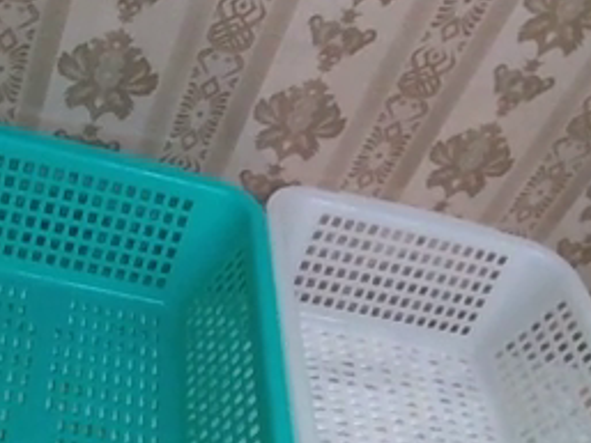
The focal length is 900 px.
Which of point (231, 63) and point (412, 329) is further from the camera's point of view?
point (412, 329)

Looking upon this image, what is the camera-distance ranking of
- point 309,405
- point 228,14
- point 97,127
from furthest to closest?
point 97,127, point 228,14, point 309,405

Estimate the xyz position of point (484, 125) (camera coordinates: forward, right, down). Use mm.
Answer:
(679, 136, -71)

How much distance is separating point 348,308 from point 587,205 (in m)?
0.208

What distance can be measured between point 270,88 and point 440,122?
131 millimetres

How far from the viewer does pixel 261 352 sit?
54.5 centimetres

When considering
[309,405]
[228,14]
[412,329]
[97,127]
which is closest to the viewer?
[309,405]

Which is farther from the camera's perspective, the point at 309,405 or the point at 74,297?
the point at 74,297

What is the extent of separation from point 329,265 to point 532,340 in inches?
6.80

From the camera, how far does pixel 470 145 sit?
2.265 feet

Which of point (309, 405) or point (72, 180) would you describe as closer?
point (309, 405)

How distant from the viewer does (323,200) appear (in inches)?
26.87

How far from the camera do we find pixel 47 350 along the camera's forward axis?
1.982 ft

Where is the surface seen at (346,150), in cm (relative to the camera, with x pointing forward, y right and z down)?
(67.5, 3.6, -5.3)

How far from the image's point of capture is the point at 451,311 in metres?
0.761

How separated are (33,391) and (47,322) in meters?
0.062

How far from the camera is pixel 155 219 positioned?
0.642 m

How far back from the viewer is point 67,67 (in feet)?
1.931

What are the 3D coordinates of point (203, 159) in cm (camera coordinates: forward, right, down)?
(65.9, -6.9, -4.6)

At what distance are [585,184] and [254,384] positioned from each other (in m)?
0.345

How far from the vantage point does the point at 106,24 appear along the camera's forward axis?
572mm

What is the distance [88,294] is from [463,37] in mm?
322

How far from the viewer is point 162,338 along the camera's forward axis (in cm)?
65.4
